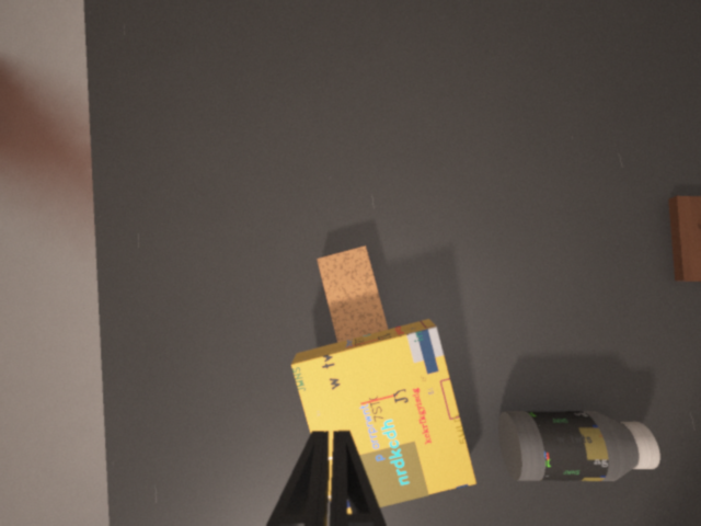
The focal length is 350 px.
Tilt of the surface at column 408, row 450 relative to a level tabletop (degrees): 12°
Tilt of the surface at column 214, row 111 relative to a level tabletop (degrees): 0°
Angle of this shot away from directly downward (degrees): 9°
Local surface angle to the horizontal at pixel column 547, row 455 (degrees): 3°
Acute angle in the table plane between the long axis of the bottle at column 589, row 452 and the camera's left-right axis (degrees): 1°
